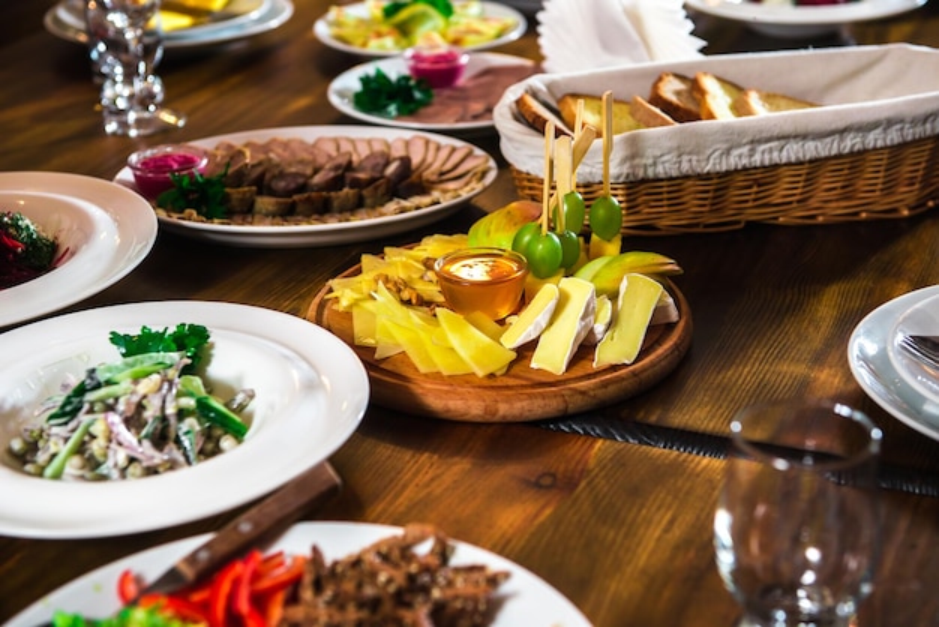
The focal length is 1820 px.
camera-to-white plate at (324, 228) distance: 1.435 m
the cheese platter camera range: 1.205 m
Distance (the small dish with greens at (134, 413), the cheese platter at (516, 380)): 0.255 m
